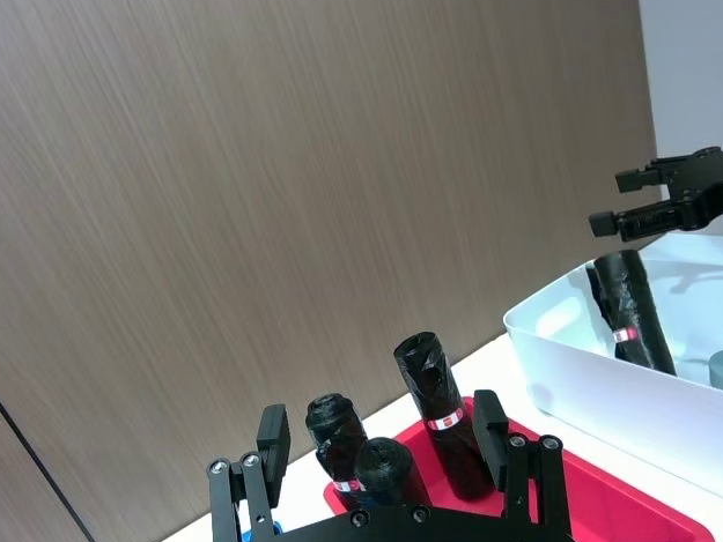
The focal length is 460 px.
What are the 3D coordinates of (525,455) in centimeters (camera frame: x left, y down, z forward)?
(-5.5, 6.2, 15.3)

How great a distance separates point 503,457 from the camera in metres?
0.156

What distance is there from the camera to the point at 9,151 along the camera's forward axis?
16.25 inches

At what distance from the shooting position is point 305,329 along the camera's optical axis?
564 mm

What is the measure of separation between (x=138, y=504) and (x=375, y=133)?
51.0 centimetres

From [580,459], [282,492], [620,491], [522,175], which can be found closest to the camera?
[620,491]

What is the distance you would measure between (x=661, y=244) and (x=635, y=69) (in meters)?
0.300

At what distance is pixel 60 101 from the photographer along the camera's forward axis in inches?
16.69

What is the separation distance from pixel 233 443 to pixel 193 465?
0.048m

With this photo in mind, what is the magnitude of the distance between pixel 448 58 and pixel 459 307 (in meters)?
0.343

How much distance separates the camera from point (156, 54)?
452mm

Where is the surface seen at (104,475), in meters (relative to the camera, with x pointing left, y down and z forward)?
(0.275, 0.219, 0.486)

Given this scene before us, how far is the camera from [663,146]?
30.43 inches

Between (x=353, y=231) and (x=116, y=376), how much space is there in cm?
31.0

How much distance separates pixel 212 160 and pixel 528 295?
50.6 centimetres

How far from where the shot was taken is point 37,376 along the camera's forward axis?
44.7cm

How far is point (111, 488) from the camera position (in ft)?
1.612

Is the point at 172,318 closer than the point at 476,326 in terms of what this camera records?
Yes

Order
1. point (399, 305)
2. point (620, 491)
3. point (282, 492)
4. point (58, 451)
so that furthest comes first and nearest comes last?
1. point (399, 305)
2. point (282, 492)
3. point (58, 451)
4. point (620, 491)

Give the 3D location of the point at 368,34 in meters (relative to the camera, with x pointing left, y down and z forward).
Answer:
(-0.008, -0.287, 0.544)

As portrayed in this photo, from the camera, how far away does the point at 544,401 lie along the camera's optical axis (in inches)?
19.97

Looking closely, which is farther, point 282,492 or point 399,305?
point 399,305

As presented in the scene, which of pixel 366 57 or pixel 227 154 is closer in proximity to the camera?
pixel 227 154
